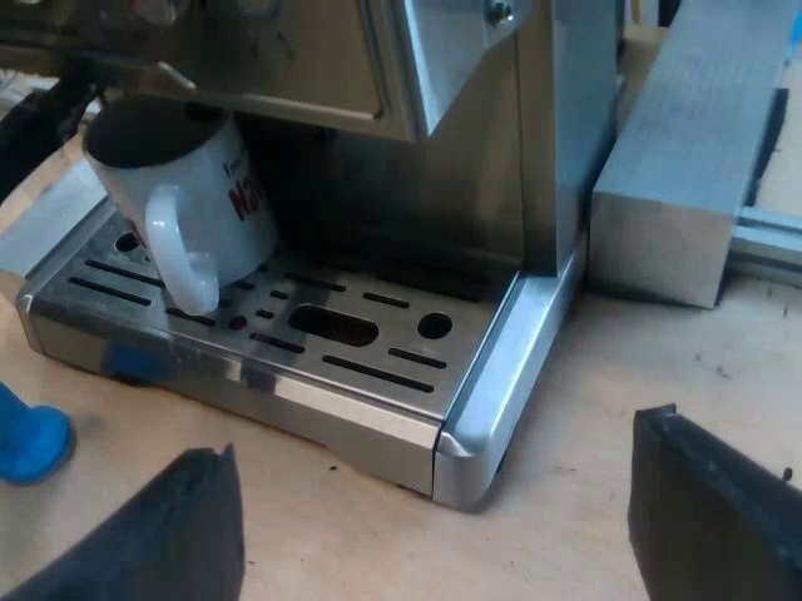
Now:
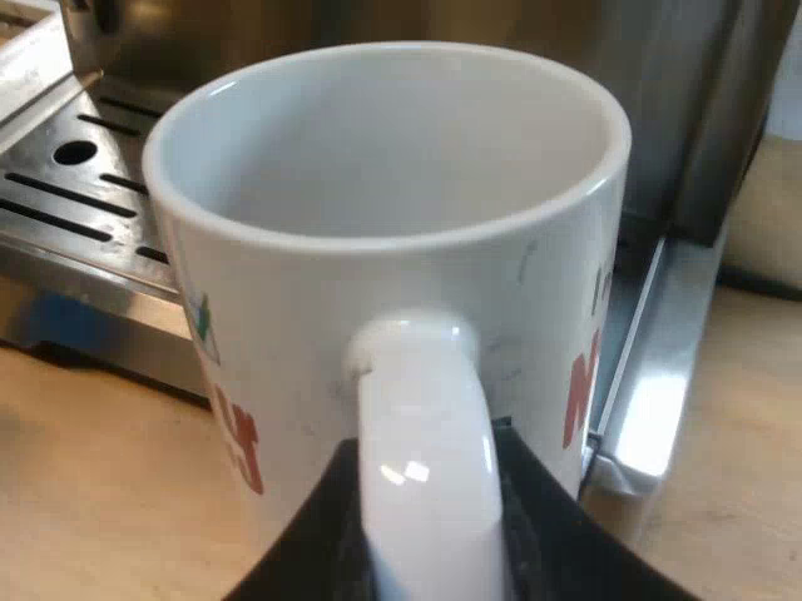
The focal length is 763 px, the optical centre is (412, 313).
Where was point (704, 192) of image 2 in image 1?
[536, 243]
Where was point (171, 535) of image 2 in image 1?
hidden
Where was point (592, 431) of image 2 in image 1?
[445, 417]
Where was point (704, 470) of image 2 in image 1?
[561, 436]
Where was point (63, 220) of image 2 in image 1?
[123, 292]
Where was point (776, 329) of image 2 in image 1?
[638, 327]
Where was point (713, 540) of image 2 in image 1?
[557, 485]
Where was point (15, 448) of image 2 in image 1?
[105, 444]
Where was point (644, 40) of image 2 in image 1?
[465, 154]
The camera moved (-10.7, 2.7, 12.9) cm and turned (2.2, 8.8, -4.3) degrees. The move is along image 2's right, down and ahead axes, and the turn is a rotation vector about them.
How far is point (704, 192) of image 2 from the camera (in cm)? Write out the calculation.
Same point in image 1: (536, 243)
Lens distortion: small
With the camera's turn undone = (536, 243) rotated by (-2.2, -8.8, 4.3) degrees = (421, 278)
Disparity in x = 421 - 704 = -283 px
Pixels from centre = 421 - 412 = 9 px
Depth = (focal length · move right - pixels from centre · move ahead) / disparity = (763 · (-10.7) - 9 · 12.9) / (-283) = (-8164.1 - 116.1) / (-283) = -8280.2 / (-283) = 29.3 cm
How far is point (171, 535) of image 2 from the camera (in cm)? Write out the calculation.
Same point in image 1: hidden, so can't triangulate
Depth by eye ≈ 29.0 cm
